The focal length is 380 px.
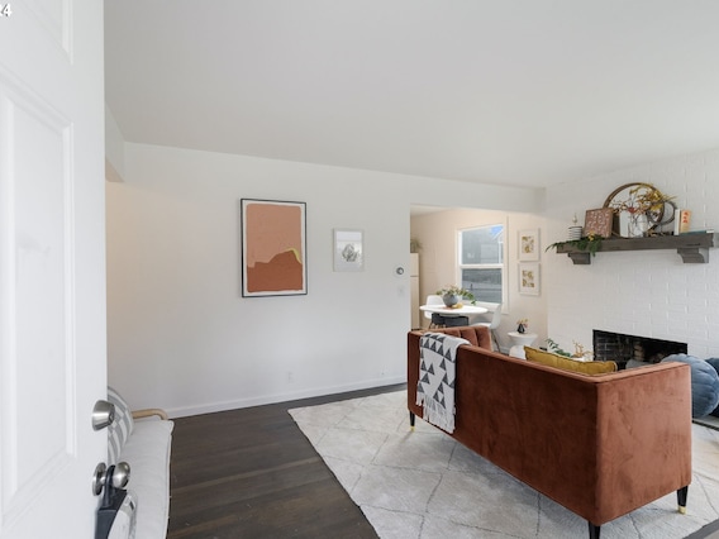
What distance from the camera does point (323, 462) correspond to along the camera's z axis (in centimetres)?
266

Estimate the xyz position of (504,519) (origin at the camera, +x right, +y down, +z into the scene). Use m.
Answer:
(0.78, 1.35, 2.04)

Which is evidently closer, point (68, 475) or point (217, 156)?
point (68, 475)

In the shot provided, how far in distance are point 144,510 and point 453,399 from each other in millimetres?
1838

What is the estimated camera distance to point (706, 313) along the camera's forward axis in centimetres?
373

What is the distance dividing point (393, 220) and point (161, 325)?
2626 mm

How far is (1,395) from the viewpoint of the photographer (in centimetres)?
46

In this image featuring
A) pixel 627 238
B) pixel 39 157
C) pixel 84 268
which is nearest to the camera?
pixel 39 157

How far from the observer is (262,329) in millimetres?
3748

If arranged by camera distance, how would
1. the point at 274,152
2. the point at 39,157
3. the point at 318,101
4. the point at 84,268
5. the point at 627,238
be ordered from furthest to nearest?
the point at 627,238
the point at 274,152
the point at 318,101
the point at 84,268
the point at 39,157

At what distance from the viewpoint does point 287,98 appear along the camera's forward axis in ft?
8.09

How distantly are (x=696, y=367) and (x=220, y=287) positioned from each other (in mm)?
4314

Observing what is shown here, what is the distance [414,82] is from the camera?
7.45 ft

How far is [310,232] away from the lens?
3.96 m

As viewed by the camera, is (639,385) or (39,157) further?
(639,385)

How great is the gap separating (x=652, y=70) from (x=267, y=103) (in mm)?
2326

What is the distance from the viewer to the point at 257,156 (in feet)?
12.1

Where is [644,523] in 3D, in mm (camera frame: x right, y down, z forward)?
(1515, 1346, 2002)

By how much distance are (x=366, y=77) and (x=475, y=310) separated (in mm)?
3883

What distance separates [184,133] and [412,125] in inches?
72.7

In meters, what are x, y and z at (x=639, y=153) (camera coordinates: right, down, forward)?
(2.82, -1.16, 3.79)

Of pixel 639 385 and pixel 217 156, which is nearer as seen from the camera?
pixel 639 385

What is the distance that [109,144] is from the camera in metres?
2.65
